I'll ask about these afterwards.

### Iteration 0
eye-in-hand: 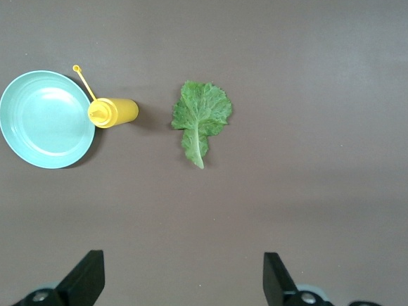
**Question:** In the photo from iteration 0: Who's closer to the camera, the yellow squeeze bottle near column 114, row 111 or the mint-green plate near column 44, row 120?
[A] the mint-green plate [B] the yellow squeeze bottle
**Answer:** B


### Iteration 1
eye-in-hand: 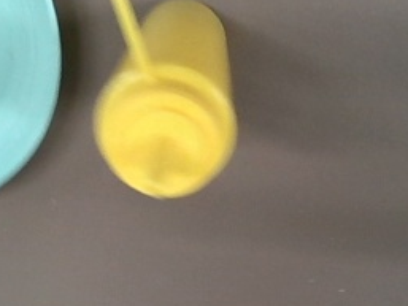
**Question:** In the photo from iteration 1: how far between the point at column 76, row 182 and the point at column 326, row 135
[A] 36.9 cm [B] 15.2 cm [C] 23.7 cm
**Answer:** B

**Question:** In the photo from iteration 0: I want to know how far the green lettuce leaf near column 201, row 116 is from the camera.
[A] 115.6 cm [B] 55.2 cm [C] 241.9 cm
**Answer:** B

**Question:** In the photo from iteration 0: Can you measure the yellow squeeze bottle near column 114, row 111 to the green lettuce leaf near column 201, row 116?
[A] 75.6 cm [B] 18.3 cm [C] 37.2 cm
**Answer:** B

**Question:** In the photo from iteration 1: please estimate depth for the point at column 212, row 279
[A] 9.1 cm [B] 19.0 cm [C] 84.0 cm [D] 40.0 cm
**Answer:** D

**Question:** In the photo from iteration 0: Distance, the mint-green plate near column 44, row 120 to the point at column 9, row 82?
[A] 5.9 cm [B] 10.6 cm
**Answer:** B

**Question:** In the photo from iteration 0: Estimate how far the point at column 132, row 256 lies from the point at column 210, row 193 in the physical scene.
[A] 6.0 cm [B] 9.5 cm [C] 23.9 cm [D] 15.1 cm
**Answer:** C

